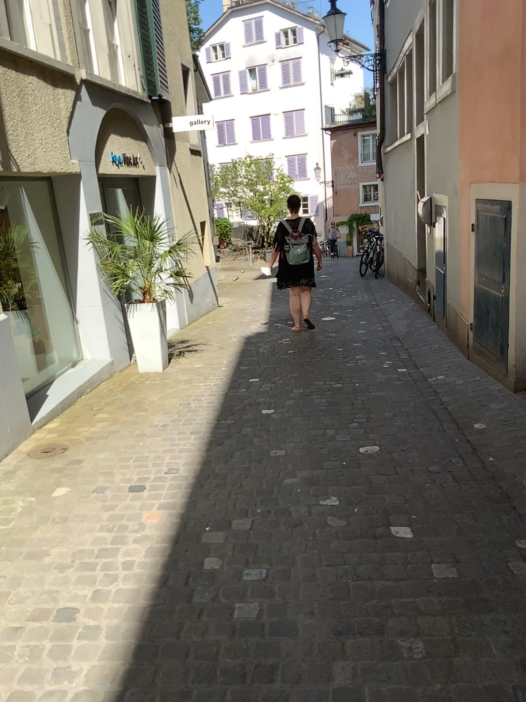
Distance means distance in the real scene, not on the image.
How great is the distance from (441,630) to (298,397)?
2.73 metres

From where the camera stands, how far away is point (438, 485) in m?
3.01

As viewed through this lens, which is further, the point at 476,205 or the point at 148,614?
the point at 476,205

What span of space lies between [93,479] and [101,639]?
4.45 feet

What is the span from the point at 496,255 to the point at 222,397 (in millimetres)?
2351

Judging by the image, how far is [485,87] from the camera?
13.4 feet

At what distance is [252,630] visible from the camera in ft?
6.73

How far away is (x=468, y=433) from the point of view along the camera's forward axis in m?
3.64

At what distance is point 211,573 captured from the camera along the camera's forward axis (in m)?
2.39

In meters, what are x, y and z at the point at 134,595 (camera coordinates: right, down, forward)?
(-0.51, 0.96, 2.28)

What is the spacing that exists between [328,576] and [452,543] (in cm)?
58

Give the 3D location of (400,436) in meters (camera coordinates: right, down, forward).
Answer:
(0.86, 0.55, 3.71)

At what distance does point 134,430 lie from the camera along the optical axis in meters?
4.07

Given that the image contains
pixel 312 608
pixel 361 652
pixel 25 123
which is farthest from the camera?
pixel 25 123

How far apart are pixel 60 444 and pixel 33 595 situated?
172 cm

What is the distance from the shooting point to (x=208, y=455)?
11.7 feet

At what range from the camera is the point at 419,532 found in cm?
260

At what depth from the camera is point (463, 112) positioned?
438 centimetres

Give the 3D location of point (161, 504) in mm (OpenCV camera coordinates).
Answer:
(-524, 795, 2979)

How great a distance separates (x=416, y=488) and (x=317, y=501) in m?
0.52

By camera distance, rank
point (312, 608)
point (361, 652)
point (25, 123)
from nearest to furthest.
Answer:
point (361, 652) → point (312, 608) → point (25, 123)

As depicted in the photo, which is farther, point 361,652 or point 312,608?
point 312,608
